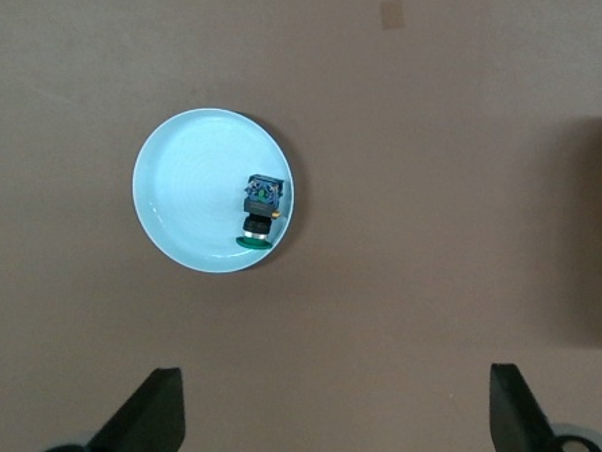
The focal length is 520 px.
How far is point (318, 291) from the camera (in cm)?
59.6
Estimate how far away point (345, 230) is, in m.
0.584
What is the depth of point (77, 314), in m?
0.627
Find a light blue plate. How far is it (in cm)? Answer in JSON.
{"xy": [197, 162], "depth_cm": 58.7}
